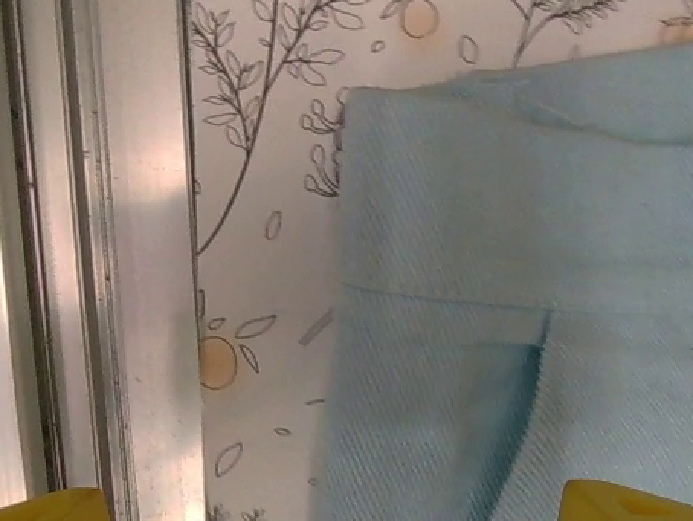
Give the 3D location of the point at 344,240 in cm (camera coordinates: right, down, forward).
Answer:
(-0.1, -0.5, 14.3)

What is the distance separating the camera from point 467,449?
149 mm

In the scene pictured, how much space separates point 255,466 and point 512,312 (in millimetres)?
74

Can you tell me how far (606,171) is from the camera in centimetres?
15.1

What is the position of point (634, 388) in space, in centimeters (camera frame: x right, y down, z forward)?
(7.5, 3.3, 15.5)

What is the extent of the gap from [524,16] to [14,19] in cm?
11.9

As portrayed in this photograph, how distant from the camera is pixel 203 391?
0.14 m

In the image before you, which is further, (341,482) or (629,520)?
(341,482)

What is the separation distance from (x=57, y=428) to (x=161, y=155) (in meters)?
0.07

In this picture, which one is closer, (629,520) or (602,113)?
(629,520)

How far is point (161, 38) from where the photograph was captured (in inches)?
5.56

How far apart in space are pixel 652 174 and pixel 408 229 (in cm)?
6.4

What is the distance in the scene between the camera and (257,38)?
0.14 metres

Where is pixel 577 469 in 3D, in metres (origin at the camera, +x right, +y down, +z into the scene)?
(0.060, 0.055, 0.154)

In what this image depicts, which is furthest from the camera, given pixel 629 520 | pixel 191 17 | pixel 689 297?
pixel 689 297

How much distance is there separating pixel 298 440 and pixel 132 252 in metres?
0.06

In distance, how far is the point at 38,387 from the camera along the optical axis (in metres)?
0.14

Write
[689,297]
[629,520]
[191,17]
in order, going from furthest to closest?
[689,297], [191,17], [629,520]

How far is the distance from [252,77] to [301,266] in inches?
1.76

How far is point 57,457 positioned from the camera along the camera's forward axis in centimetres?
14.4

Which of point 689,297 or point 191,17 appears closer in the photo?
point 191,17

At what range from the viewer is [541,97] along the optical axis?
0.15 meters

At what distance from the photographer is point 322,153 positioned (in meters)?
0.14
